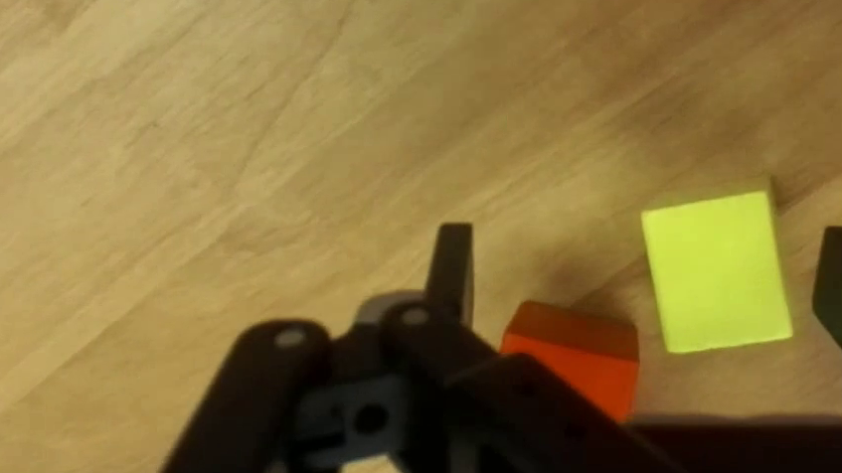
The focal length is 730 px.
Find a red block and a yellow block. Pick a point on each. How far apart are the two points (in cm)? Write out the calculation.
Red block: at (585, 369), depth: about 17.0 cm
Yellow block: at (718, 271), depth: about 16.4 cm
Offset in the image plane: about 3.8 cm
Depth offset = 17.0 - 16.4 = 0.6 cm
Straight-line distance = sqrt(offset in the image plane^2 + depth offset^2) = sqrt(3.8^2 + 0.6^2) = 3.8 cm
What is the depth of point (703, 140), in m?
0.190
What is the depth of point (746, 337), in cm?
16.4
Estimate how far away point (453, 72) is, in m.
0.199
